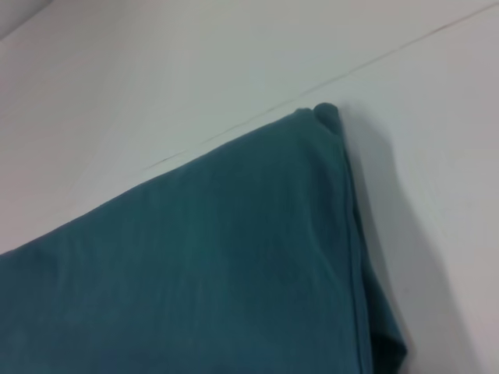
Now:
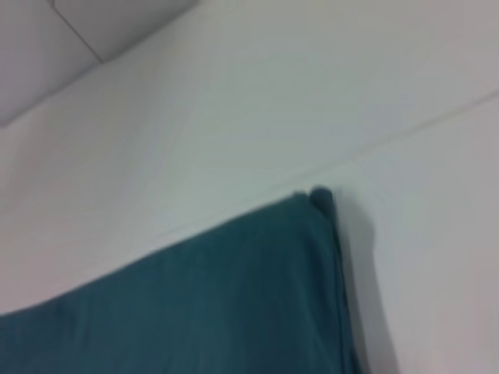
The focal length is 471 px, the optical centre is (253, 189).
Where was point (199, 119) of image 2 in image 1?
[177, 40]
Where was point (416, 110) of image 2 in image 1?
[432, 10]
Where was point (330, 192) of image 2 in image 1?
[335, 107]
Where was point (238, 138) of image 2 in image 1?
[224, 57]
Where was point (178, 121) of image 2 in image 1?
[153, 44]
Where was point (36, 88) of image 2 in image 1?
out of view
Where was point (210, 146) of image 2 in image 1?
[192, 69]
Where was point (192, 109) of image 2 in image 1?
[169, 30]
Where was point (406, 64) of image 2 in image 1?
out of view
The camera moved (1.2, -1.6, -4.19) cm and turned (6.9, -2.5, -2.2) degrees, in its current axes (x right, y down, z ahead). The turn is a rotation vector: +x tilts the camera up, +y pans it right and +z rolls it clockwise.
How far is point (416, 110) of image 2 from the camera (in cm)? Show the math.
Same point in image 1: (432, 10)
Lens distortion: small
Corrected for the turn = (432, 10) rotated by (-6.9, 2.5, 2.2) degrees = (454, 77)
Parallax in x = 454 - 416 = 38 px
Pixels from centre = 454 - 253 = 201 px
Depth = (focal length × move right - pixels from centre × move ahead) / parallax = (471 × 1.2 - 201 × (-4.19)) / 38 = (565.2 - (-842.19)) / 38 = 1407.39 / 38 = 37.0 cm
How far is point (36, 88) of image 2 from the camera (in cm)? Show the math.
Same point in image 1: out of view, so can't triangulate
Estimated depth ≈ 106.3 cm
